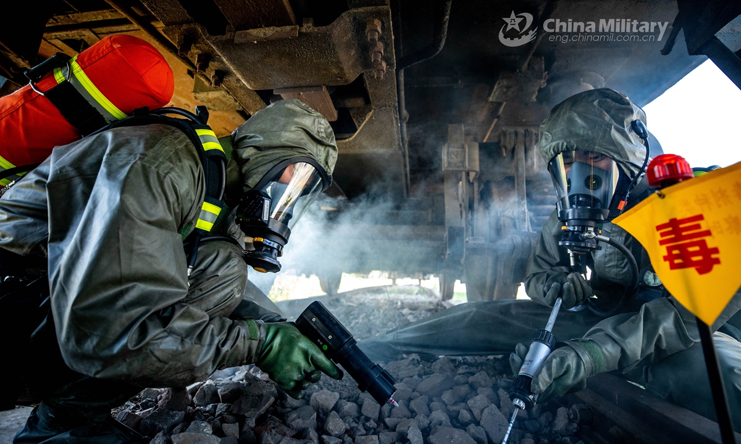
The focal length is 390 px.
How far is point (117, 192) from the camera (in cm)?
53.2
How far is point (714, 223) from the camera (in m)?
0.402
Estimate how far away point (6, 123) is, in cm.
64.4
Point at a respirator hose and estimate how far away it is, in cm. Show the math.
Location: (627, 287)
Edge pixels: (609, 317), (628, 249)
Size in the image = sqrt((628 - 609)**2 + (317 - 249)**2) = 71 px
Real size ~ 16.0 cm
Distance = focal length * real size / size in the image = 390 * 16.0 / 71 = 87.9 cm
